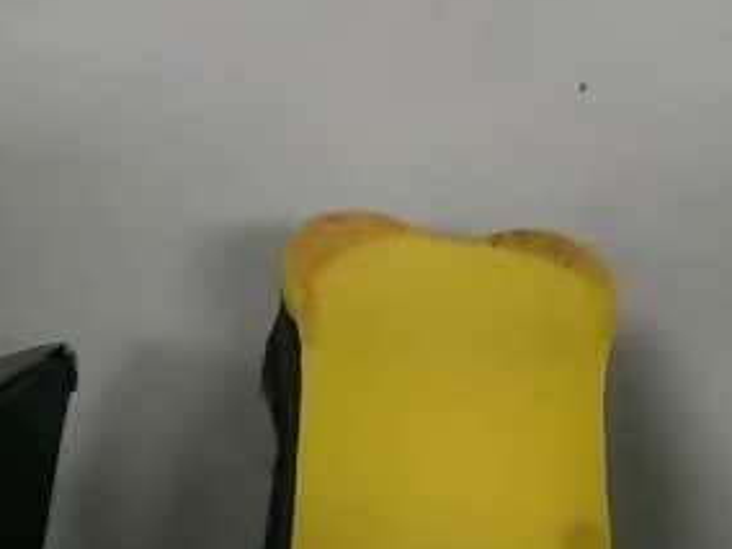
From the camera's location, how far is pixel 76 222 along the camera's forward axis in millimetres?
123

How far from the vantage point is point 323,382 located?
101 mm

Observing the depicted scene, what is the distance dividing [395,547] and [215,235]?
48 millimetres

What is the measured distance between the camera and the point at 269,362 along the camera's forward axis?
0.375 ft

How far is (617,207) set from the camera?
0.136 meters

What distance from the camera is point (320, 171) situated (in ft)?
0.434

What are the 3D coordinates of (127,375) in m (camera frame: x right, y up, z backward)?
(-0.028, -0.012, -0.116)

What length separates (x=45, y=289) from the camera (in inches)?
4.68

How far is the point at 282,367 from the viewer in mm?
108

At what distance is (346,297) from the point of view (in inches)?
4.16

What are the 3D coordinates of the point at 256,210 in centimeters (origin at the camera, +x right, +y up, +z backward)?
(-1.4, 0.8, -12.8)

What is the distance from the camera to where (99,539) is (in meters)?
0.107

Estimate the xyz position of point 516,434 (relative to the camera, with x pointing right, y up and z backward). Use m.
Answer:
(0.015, -0.016, -0.103)
